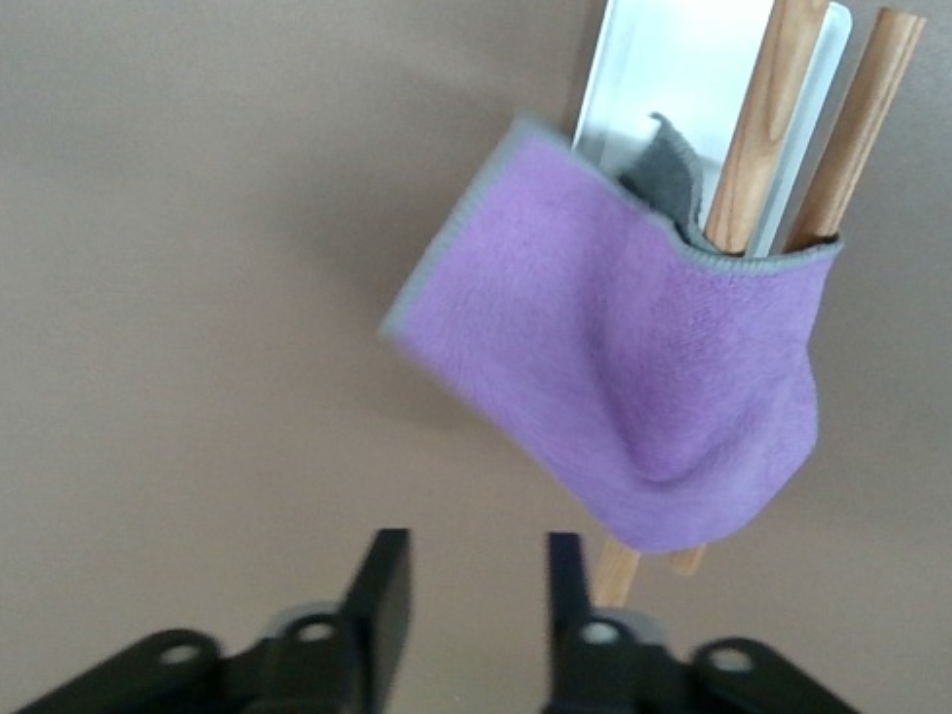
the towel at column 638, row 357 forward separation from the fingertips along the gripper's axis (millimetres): 105
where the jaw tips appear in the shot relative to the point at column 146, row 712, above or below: above
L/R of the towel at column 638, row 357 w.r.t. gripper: right
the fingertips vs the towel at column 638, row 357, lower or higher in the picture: lower
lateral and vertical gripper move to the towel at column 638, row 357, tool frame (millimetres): right 50 / up 39
